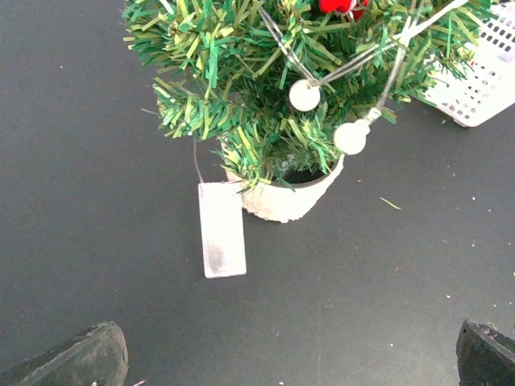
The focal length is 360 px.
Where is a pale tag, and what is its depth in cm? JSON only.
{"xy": [220, 198], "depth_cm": 29.0}
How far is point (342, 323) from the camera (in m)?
0.30
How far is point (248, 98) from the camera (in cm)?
18.3
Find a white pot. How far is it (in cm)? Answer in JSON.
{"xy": [273, 201], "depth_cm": 29.0}
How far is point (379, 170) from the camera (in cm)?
39.1
